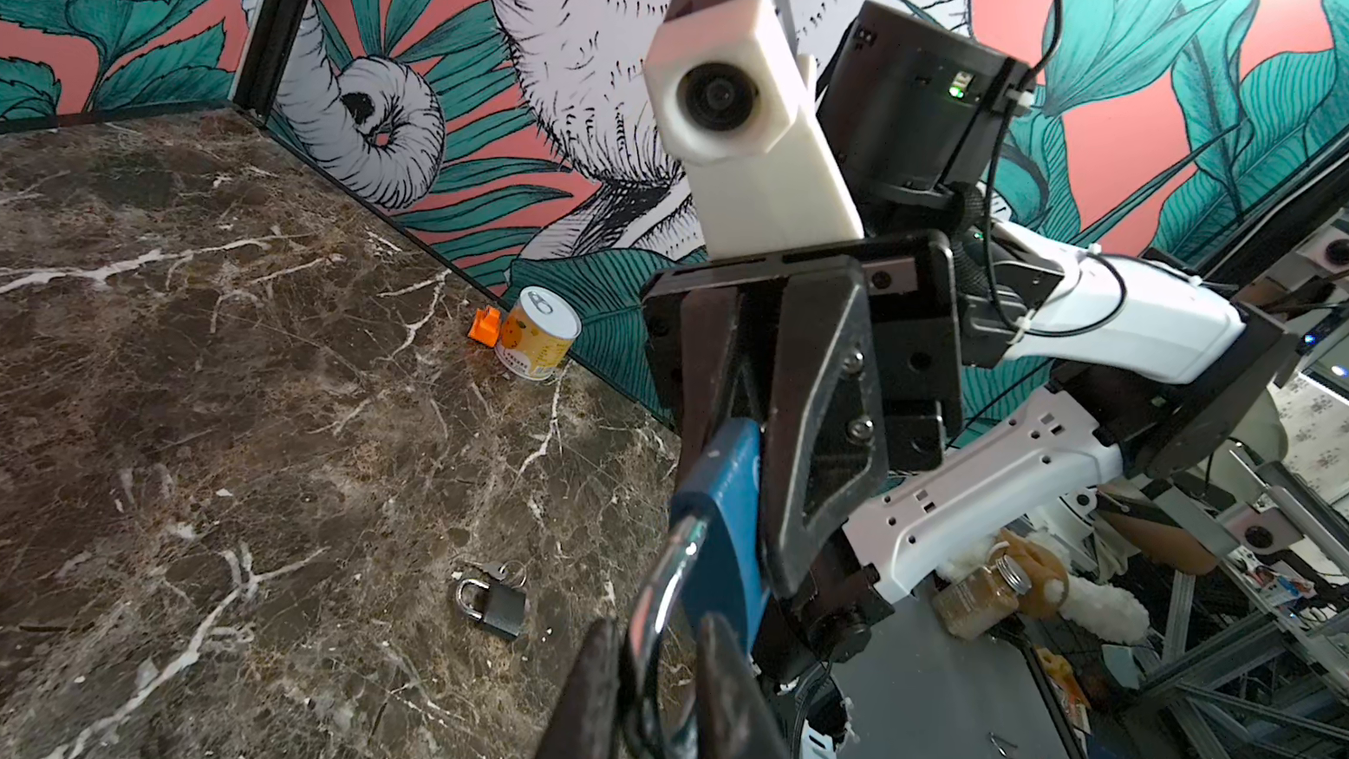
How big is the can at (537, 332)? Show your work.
True size ≈ 9.3 cm
Edge pixels: (513, 372), (559, 297)
Size in pixels = √((559 − 513)² + (372 − 297)²) = 88 px
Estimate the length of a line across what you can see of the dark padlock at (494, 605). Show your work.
True size ≈ 5.4 cm
Edge pixels: (456, 586), (524, 620)
Size in pixels = √((524 − 456)² + (620 − 586)²) = 76 px
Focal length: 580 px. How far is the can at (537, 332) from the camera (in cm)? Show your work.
Distance = focal length × true size ÷ size in pixels = 580 × 9.3 ÷ 88 = 61.3 cm
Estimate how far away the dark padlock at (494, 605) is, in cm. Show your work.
Distance = focal length × true size ÷ size in pixels = 580 × 5.4 ÷ 76 = 41.2 cm
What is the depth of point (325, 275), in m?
0.564
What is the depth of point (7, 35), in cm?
46.7
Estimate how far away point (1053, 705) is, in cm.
80.2
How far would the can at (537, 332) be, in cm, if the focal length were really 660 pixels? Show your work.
Distance = focal length × true size ÷ size in pixels = 660 × 9.3 ÷ 88 = 69.8 cm
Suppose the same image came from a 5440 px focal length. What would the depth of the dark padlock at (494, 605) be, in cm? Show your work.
Distance = focal length × true size ÷ size in pixels = 5440 × 5.4 ÷ 76 = 386.5 cm
